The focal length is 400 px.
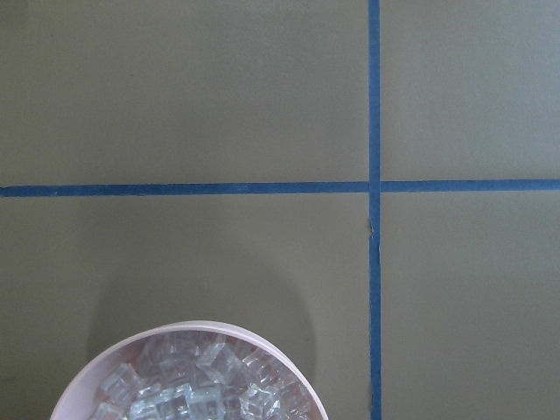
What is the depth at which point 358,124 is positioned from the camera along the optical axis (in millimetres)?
369

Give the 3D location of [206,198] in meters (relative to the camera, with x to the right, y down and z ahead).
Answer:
(-0.067, -0.010, 0.368)

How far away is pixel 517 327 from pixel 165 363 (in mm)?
316

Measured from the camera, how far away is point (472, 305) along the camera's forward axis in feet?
1.231

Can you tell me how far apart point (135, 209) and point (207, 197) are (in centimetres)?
6.7

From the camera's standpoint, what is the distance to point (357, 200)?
371 mm

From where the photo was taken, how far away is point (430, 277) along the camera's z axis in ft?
1.226

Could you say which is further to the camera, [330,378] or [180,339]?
[330,378]

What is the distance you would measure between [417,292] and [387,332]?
0.047 meters

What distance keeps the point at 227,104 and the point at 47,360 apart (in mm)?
284

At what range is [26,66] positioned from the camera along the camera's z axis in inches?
14.25

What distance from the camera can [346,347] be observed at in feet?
1.224

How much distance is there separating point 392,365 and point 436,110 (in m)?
0.238

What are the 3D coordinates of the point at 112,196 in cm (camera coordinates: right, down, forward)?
(-15.3, -1.1, 36.6)

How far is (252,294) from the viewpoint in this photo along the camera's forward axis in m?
0.370

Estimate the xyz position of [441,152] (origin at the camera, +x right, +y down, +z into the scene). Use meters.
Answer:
(0.147, -0.052, 0.371)

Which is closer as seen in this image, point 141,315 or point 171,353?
point 171,353

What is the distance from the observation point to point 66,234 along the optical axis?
1.200 ft

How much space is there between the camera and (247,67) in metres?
0.366

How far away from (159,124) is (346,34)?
0.618 feet
